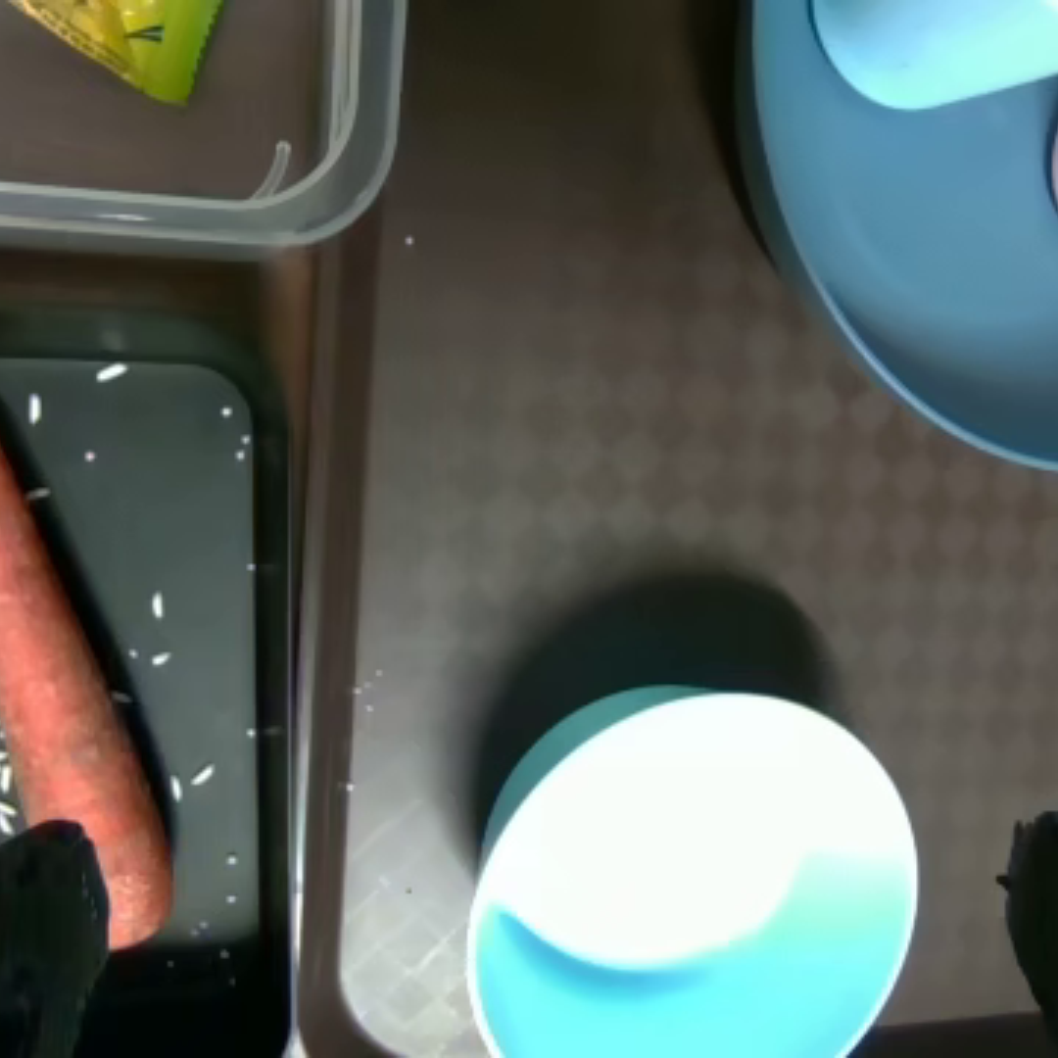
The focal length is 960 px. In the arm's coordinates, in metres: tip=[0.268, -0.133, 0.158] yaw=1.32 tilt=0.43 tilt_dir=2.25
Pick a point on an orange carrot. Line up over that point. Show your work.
Orange carrot: pixel (42, 692)
Going straight down, the gripper lands at: (379, 587)
Gap right in the picture ≈ -0.078 m
Gap up in the picture ≈ -0.018 m
Picture right, in the arm's axes = (cos(yaw), sin(yaw)) = (cos(1.32), sin(1.32)) = (0.248, 0.969)
Picture up, in the arm's axes = (-sin(yaw), cos(yaw)) = (-0.969, 0.248)
Move = gap right · picture right + gap up · picture up = -0.078 · (0.248, 0.969) + (-0.018) · (-0.969, 0.248) = (-0.002, -0.080) m
Target = tip + move = (0.268, -0.133) + (-0.002, -0.080) = (0.266, -0.213) m
Length of the move = √((-0.002)² + (-0.080)²) = 0.080 m
Lined up already (within 0.02 m)? 0.080 ≥ 0.02, so no
